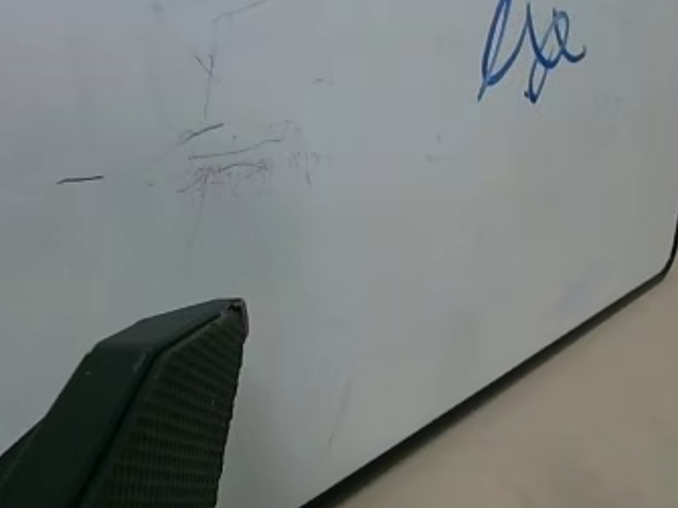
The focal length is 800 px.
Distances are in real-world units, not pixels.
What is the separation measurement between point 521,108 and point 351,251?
0.194 ft

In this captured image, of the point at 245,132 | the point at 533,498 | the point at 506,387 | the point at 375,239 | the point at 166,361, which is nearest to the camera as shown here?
the point at 166,361

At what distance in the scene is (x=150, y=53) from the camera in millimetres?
117

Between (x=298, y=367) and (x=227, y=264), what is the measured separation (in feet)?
0.100

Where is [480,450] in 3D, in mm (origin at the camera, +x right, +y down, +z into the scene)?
(37, 51, 206)

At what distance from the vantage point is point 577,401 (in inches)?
8.91

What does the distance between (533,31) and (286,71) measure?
72 millimetres

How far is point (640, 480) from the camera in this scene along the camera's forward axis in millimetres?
200

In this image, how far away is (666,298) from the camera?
0.915 feet

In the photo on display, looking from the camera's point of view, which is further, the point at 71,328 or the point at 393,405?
the point at 393,405

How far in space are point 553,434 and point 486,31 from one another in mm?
111

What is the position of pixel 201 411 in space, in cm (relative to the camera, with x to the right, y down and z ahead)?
(-1.5, 1.7, 8.9)

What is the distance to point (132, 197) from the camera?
122 mm

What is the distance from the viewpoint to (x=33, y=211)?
0.367 ft

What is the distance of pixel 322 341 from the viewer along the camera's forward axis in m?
0.161

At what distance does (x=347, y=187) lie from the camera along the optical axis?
0.153m

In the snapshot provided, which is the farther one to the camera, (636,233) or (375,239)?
(636,233)

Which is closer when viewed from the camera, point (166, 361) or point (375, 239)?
point (166, 361)

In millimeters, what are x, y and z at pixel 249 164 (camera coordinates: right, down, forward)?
(-14, -15, 135)

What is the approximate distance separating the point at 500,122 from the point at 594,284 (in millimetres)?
83

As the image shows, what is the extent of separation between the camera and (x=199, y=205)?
0.131 metres

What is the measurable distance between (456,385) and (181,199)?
101 mm

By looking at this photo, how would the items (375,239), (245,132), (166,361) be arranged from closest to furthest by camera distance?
(166,361) → (245,132) → (375,239)
